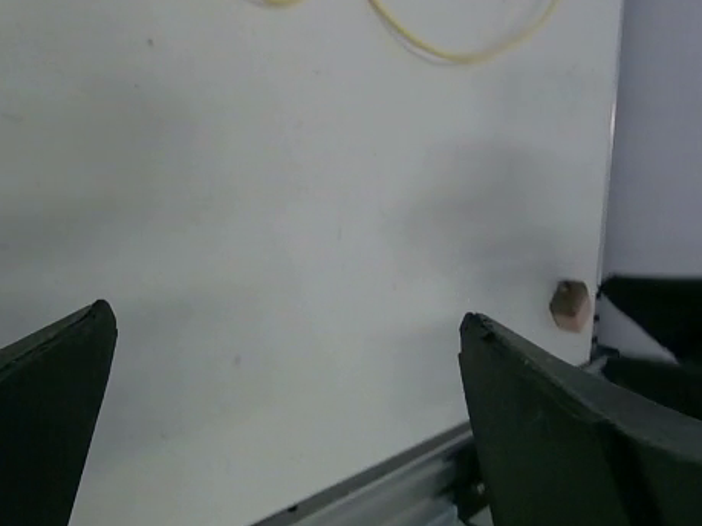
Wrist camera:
**Which of the spot at pixel (354, 283) or the spot at pixel (159, 379) is the shorter distance from the camera?**
The spot at pixel (159, 379).

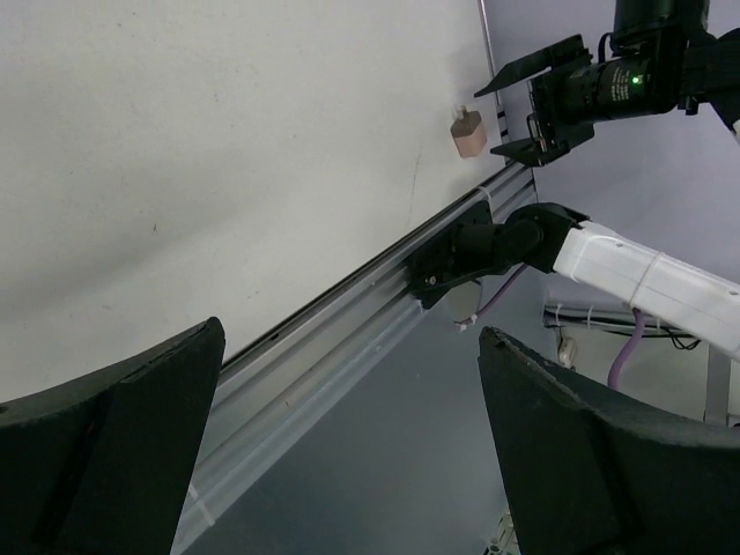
**Which of the spot at pixel (35, 222) or the spot at pixel (493, 503) is the shorter distance from the camera?**
The spot at pixel (35, 222).

